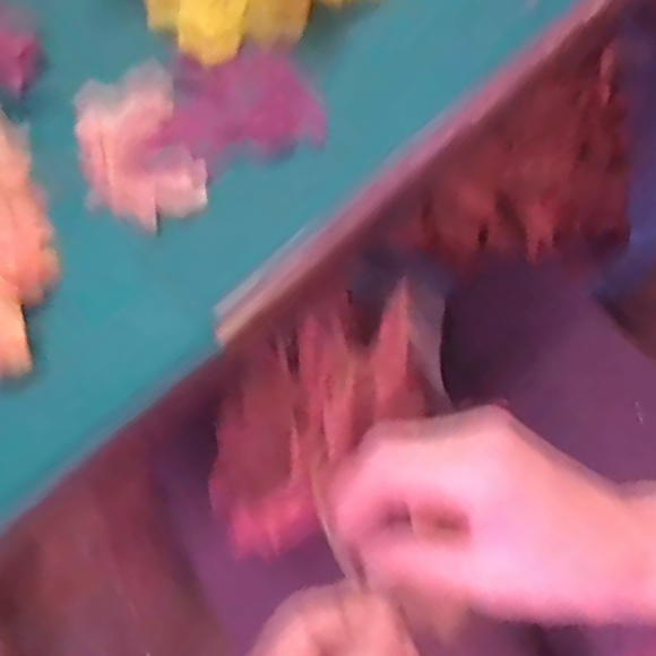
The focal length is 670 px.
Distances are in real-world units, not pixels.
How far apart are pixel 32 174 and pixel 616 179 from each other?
2.187 ft

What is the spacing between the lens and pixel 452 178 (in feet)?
2.755

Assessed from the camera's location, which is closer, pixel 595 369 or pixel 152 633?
pixel 595 369

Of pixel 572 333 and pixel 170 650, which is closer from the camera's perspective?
pixel 572 333

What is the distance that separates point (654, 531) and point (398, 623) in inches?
4.77

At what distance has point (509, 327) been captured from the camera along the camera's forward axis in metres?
0.624

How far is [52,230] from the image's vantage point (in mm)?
313

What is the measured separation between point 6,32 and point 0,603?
2.173 feet

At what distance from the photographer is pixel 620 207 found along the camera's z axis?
792 millimetres

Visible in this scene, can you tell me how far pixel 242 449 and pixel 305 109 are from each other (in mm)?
221

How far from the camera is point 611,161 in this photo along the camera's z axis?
0.773 metres

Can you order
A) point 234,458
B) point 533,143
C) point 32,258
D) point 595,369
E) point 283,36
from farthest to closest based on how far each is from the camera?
point 533,143, point 595,369, point 234,458, point 283,36, point 32,258

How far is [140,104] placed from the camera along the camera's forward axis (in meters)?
0.336

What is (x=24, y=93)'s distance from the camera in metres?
0.346

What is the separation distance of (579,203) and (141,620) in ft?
2.507

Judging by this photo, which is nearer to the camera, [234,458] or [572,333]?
[234,458]

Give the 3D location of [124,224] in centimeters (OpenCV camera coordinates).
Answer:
(-9.4, -4.8, 31.3)

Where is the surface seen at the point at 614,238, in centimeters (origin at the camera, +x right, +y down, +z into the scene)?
(34.4, -10.8, 80.6)

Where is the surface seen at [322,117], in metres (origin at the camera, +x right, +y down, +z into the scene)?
(-0.003, -0.104, 0.333)

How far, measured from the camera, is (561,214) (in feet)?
2.686

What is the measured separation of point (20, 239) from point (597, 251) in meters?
0.695

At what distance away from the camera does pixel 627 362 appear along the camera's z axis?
58.9 centimetres

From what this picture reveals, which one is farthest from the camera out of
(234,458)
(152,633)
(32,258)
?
(152,633)
